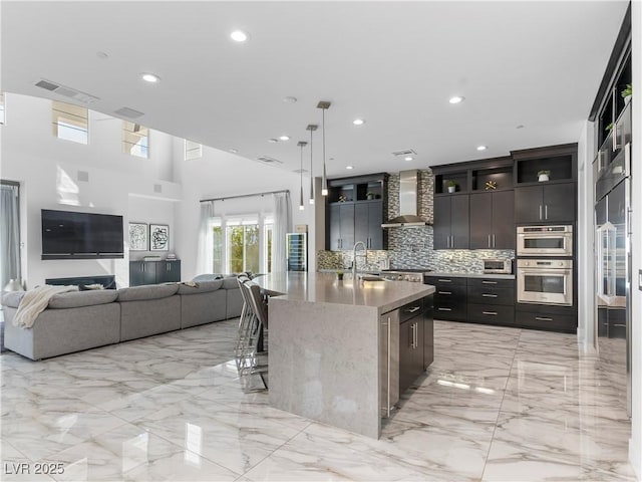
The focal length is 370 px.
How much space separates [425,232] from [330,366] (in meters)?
5.17

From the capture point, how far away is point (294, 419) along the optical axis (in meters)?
2.76

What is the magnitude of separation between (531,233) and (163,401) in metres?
5.53

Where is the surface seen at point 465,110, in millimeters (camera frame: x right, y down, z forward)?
(1615, -1448, 4129)

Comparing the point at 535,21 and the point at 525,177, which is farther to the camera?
the point at 525,177

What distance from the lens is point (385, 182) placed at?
7.64m

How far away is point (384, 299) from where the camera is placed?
2.76 meters

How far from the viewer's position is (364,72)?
128 inches

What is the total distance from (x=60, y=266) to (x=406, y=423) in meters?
8.03

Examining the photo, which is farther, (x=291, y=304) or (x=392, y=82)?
(x=392, y=82)

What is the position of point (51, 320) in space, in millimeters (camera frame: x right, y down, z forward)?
(-3010, 891, 4141)

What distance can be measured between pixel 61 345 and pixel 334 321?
3494 millimetres

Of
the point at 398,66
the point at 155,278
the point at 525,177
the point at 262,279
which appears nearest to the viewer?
the point at 398,66

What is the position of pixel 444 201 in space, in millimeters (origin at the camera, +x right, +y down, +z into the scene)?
(2277, -728, 6809)

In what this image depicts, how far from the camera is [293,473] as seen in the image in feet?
6.86

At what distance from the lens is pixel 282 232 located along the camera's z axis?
337 inches

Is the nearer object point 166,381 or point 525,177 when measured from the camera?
point 166,381

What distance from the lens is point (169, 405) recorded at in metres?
3.00

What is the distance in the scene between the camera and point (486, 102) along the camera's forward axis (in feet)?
12.8

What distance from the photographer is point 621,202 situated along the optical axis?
8.90 feet

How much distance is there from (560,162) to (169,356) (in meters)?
6.47

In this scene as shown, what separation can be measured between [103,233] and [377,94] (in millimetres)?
7445

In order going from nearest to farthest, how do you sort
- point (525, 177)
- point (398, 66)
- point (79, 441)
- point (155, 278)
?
1. point (79, 441)
2. point (398, 66)
3. point (525, 177)
4. point (155, 278)
